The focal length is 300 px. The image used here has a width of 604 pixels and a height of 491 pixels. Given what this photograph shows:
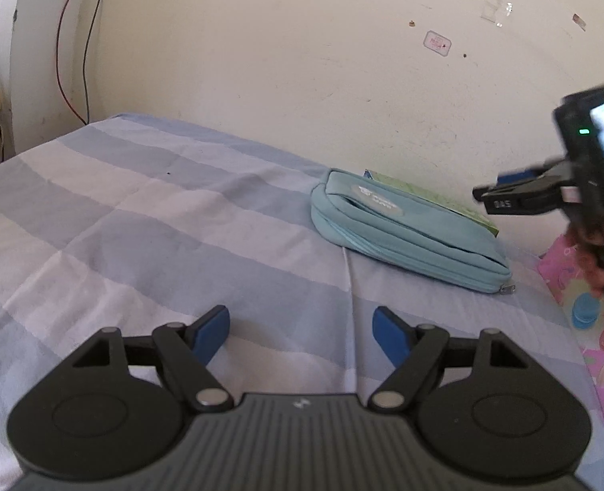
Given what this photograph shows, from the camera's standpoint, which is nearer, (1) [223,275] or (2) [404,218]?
(1) [223,275]

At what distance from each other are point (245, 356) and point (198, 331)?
52mm

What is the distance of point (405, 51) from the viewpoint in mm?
293

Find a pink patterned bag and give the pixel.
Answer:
(587, 316)

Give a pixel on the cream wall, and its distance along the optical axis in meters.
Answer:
(307, 84), 0.343 meters

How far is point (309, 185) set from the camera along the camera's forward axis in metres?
0.324

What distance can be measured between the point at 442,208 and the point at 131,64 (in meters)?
0.499

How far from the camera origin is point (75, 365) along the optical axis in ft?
0.197

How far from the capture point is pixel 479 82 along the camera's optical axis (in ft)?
0.950

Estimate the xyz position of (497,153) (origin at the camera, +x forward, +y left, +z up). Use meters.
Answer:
(0.334, -0.274, 0.128)

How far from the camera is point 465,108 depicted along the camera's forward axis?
0.314m

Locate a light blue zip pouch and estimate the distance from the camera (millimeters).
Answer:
(407,228), 249 millimeters

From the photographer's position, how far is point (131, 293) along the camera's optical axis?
152 mm

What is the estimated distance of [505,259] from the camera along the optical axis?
259 mm

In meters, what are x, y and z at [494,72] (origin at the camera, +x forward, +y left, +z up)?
(0.275, -0.249, 0.223)

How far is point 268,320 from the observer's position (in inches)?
6.63

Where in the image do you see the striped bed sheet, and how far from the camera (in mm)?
(167, 233), 201 mm

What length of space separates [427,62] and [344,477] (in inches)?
15.68

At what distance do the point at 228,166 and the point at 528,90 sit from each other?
0.409 m

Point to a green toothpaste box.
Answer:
[431,196]

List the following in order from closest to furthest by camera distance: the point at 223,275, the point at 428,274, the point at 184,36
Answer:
the point at 223,275 < the point at 428,274 < the point at 184,36

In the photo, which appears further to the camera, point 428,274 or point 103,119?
point 103,119
